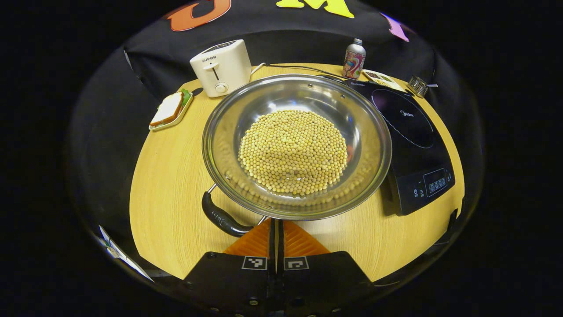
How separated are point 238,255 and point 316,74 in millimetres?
499

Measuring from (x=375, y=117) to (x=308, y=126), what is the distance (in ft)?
0.404

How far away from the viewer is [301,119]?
0.255m

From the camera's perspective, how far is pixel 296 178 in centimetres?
20.4

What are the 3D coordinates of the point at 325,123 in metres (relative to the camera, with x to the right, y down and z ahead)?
(0.084, -0.079, 0.248)

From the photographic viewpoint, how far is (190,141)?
260 mm

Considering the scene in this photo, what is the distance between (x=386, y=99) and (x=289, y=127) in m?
0.280

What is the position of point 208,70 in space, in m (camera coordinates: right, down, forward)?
(-0.168, -0.237, 0.230)

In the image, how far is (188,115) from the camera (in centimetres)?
30.4

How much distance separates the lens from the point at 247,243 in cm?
9.1

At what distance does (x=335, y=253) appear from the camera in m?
0.066

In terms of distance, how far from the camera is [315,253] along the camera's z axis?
75 mm

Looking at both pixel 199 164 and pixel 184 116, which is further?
pixel 184 116

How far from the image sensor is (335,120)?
244 mm

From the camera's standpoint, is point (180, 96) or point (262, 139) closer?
point (262, 139)

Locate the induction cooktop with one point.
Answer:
(413, 145)

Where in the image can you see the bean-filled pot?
[297,145]

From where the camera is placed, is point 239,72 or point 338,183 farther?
point 239,72

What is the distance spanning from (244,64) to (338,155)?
14.43 inches
